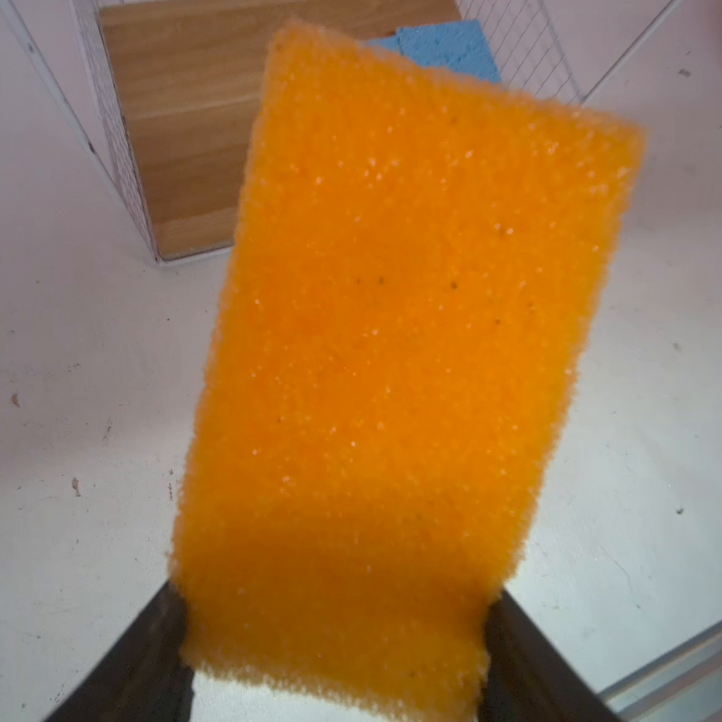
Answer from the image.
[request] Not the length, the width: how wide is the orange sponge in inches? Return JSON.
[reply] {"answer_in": 2.5}
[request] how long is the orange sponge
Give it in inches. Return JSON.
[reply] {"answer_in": 4.2}
